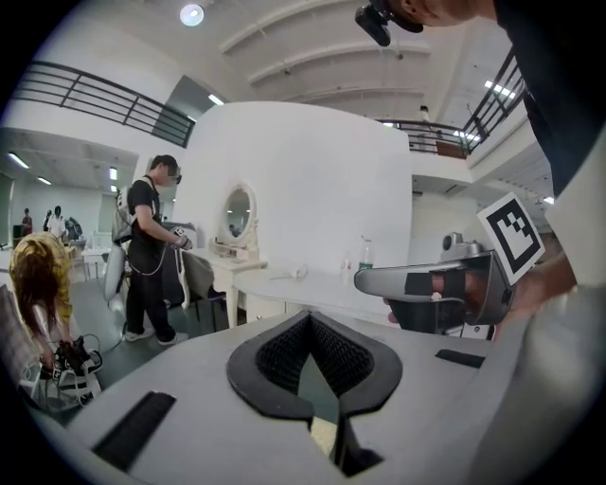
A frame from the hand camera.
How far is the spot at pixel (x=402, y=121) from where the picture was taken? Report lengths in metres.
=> 2.131 m
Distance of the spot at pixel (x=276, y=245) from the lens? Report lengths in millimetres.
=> 1314 mm
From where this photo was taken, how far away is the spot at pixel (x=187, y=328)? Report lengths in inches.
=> 40.6 in
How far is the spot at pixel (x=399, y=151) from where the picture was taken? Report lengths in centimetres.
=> 93.3 cm
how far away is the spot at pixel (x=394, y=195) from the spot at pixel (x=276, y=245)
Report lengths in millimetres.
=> 1074 mm
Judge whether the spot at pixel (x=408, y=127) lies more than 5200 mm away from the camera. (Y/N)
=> N
